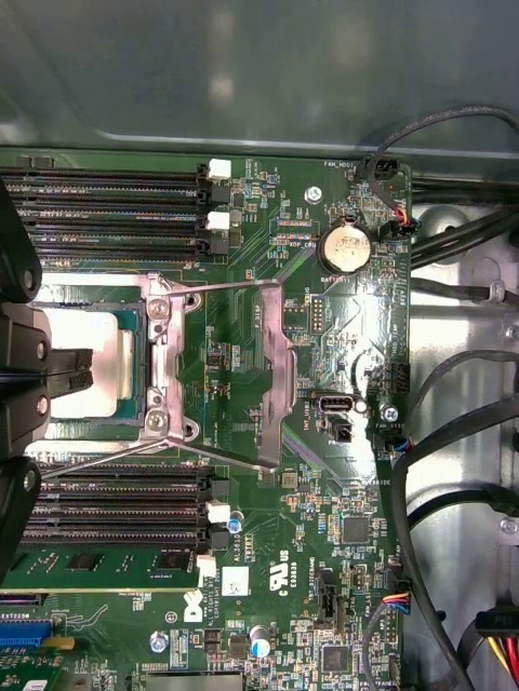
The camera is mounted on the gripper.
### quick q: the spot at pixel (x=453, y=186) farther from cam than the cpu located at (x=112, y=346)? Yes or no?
Yes

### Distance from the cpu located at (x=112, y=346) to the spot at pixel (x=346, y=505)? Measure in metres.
Roughly 0.12 meters

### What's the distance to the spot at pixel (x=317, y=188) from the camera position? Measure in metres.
Roughly 0.18 meters

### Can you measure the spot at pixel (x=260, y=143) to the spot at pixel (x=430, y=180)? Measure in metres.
Roughly 0.08 meters

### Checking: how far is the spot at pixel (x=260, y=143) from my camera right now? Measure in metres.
Roughly 0.18 meters

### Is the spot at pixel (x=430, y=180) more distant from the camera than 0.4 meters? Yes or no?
No

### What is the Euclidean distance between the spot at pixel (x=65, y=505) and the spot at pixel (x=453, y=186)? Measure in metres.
Roughly 0.23 meters

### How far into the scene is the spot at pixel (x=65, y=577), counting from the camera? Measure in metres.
Roughly 0.16 meters

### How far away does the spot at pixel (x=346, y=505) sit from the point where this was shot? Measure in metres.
Roughly 0.19 meters

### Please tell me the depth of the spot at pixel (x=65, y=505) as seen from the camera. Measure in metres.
Roughly 0.18 meters

